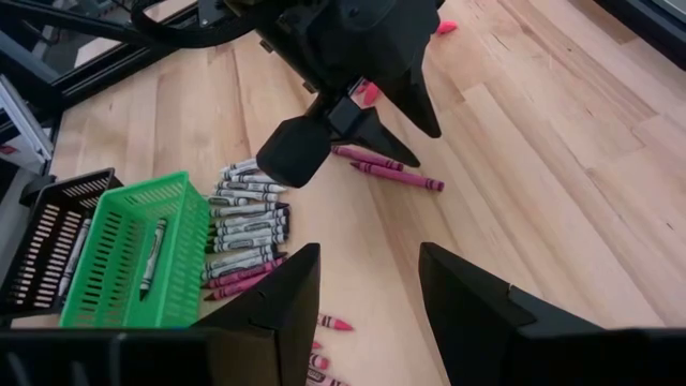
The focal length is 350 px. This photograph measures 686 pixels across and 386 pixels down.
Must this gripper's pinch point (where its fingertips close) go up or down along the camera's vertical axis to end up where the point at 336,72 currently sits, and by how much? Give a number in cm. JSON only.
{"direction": "up", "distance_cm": 9.6}

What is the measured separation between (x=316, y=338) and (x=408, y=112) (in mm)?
196

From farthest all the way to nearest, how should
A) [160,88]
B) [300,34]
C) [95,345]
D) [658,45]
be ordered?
[160,88], [658,45], [300,34], [95,345]

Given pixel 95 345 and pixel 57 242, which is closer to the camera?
pixel 95 345

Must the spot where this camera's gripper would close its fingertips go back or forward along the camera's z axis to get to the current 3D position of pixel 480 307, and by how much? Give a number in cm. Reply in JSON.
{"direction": "back", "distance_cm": 3.9}

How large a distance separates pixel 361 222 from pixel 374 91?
150 millimetres

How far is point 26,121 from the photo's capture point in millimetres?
525

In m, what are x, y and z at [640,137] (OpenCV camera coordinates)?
(0.235, -0.045, 0.270)

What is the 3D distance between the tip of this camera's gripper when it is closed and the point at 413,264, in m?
0.184

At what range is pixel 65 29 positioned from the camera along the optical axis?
1.636 feet

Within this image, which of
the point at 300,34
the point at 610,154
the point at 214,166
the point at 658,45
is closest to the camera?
the point at 300,34

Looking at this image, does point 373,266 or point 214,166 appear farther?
point 214,166

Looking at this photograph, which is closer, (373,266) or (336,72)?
(336,72)

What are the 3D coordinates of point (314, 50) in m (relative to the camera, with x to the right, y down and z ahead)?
(-0.015, -0.087, 0.209)

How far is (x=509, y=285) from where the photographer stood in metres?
0.076

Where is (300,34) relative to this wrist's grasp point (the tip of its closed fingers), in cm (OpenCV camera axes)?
(-3.3, -11.2, 9.2)

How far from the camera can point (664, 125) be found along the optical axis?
26.9cm

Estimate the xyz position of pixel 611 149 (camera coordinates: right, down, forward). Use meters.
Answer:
(0.215, -0.036, 0.273)

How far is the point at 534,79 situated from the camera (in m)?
0.324

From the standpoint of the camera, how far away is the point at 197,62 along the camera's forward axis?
1.729ft

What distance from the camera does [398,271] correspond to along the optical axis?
284 millimetres

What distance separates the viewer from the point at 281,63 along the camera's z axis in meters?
0.459

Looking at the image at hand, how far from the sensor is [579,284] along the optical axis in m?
0.239

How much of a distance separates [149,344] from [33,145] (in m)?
0.678

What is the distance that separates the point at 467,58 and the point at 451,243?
20.4 centimetres

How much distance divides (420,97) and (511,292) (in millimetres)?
212

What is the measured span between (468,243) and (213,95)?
381 mm
